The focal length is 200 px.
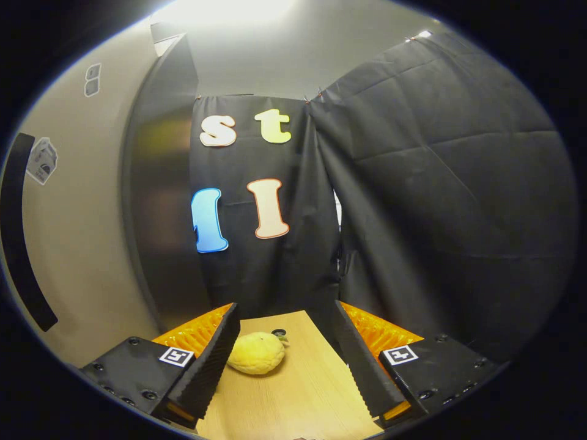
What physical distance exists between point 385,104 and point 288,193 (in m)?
0.633

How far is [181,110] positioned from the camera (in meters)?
0.367

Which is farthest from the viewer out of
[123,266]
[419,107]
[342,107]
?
[342,107]

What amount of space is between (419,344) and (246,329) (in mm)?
806

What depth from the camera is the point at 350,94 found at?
0.698 metres

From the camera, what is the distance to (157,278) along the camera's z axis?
0.807 feet

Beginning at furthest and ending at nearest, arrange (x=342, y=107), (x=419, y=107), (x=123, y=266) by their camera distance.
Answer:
(x=342, y=107), (x=419, y=107), (x=123, y=266)

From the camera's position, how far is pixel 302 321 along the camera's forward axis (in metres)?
0.714

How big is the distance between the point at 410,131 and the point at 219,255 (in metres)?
0.904

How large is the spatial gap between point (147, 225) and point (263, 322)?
70.2 cm

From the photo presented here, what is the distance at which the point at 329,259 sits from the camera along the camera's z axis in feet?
2.959

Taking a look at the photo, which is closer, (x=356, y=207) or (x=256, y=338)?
(x=256, y=338)

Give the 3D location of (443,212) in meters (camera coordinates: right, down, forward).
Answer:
(0.435, -0.028, 0.443)

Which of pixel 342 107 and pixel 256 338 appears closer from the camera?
pixel 256 338

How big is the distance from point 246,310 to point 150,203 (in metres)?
0.741

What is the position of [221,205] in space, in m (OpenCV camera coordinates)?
(-0.311, -0.071, 0.793)

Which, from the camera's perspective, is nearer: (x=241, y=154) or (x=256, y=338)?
(x=256, y=338)

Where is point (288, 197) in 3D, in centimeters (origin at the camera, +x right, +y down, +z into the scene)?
(-2.4, -12.1, 92.3)

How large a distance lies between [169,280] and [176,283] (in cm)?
3.4

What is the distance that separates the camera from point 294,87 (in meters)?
1.037

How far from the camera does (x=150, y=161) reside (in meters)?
0.254

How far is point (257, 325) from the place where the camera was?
0.705m

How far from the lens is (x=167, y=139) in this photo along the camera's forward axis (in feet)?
1.034
